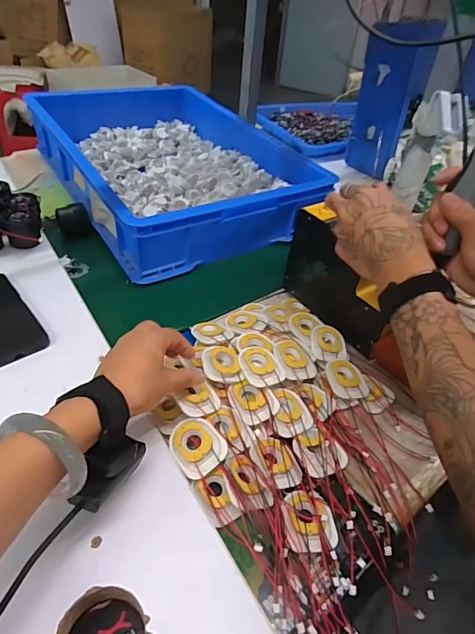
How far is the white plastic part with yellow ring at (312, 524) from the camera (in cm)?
39.3
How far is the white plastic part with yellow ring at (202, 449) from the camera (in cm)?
42.5
